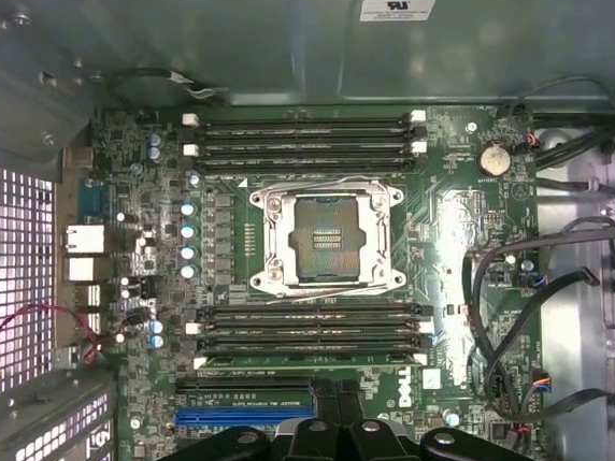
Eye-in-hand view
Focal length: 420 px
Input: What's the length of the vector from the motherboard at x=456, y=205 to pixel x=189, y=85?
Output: ~19.0 centimeters
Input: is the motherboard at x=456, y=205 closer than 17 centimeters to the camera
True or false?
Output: false
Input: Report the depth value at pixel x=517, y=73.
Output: ~24.6 centimeters
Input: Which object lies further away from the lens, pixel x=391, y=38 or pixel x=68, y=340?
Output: pixel x=68, y=340
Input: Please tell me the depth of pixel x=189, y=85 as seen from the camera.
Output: ~26.2 centimeters
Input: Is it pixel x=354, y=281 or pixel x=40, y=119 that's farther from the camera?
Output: pixel x=354, y=281
